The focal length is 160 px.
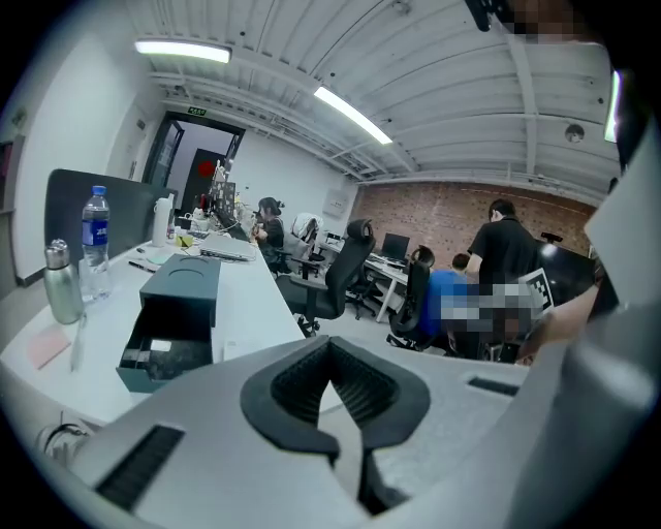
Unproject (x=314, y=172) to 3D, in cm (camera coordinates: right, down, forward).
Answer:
(-37.1, -217.0, 341.8)

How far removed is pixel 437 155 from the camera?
204.9cm

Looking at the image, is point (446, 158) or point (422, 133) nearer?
point (422, 133)

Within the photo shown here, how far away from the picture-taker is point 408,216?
267.2cm

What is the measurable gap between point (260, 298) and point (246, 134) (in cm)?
377.1

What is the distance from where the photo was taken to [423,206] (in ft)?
8.02

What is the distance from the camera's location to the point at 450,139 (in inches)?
61.91

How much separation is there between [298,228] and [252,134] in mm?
2608

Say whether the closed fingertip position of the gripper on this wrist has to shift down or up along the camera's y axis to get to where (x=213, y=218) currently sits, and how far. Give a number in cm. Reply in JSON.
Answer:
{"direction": "up", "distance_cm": 43.9}

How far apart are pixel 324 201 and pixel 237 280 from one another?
365.9 centimetres

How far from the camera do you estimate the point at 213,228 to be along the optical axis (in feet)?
3.67

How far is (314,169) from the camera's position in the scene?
133.90 inches

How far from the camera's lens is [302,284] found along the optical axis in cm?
87.3

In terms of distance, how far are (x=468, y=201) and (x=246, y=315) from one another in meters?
2.96

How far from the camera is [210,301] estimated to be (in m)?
0.25

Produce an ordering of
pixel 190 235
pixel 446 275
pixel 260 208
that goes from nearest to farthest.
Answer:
pixel 190 235, pixel 446 275, pixel 260 208

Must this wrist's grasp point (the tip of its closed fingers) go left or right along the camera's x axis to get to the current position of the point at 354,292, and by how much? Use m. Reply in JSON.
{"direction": "right", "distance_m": 0.356}

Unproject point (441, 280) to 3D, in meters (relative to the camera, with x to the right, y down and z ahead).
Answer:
(0.995, 0.163, 1.210)

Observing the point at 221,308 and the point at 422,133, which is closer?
the point at 221,308

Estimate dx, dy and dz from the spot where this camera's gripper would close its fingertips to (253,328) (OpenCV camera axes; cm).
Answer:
(-17.8, 9.4, 20.1)

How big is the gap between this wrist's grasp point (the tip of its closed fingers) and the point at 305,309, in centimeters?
90.9

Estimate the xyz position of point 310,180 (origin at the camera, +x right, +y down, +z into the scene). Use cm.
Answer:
(-46.8, -196.3, 345.0)

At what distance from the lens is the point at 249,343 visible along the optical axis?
26.0 centimetres

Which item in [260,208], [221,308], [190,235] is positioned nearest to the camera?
[221,308]

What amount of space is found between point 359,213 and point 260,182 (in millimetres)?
2457

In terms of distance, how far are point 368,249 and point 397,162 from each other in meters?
2.83

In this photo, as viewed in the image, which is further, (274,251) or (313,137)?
(313,137)
